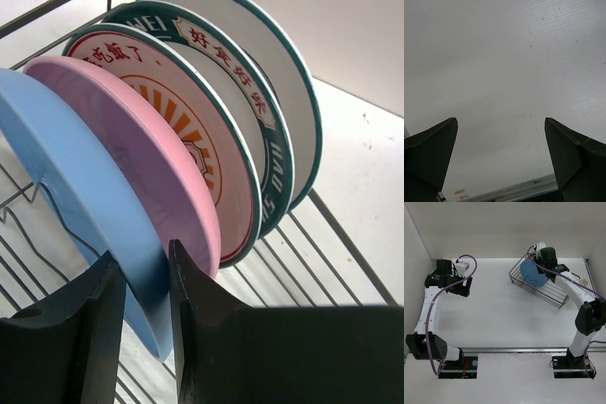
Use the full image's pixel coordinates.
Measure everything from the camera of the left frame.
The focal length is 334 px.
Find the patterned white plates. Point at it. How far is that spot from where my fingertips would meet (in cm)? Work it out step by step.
Where the fingertips would meet: at (147, 247), depth: about 14.9 cm
Patterned white plates: at (224, 143), depth: about 19.0 cm
Ahead = object depth - fingertip depth = 19.0 - 14.9 = 4.1 cm
Right of the fingertips: about 4.2 cm
Down from the fingertips: about -5.4 cm
Distance = sqrt(ahead^2 + right^2 + down^2) = sqrt(4.1^2 + 4.2^2 + (-5.4)^2) = 8.0 cm
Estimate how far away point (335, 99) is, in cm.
43.5
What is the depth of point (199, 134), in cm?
21.2
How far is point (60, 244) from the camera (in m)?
0.331
